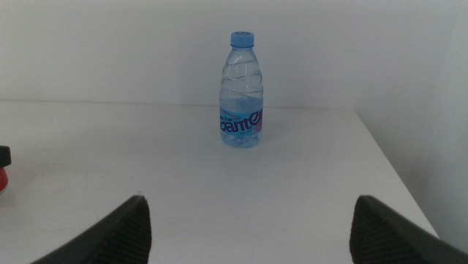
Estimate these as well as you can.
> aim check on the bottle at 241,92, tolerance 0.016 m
no
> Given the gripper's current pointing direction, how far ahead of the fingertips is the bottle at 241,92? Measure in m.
around 0.367 m
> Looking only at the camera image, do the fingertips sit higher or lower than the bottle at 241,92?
lower
